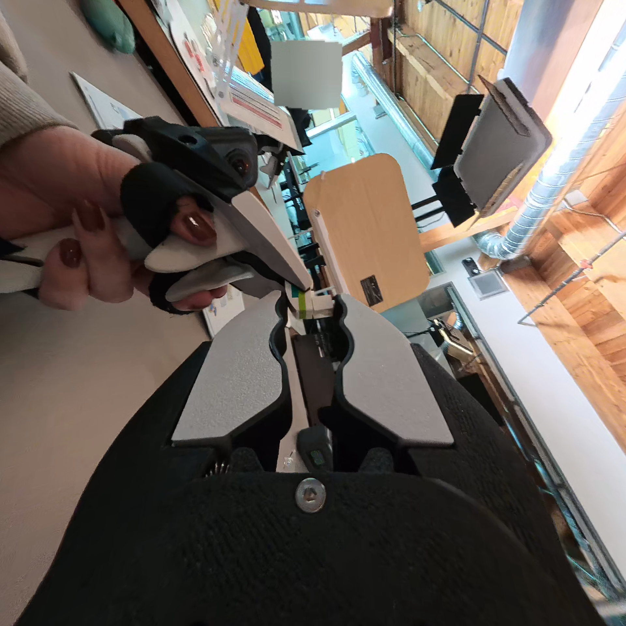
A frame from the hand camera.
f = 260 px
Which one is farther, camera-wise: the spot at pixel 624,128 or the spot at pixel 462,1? The spot at pixel 462,1
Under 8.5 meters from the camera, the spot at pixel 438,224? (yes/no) Yes
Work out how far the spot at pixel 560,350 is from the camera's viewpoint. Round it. 3.3 meters
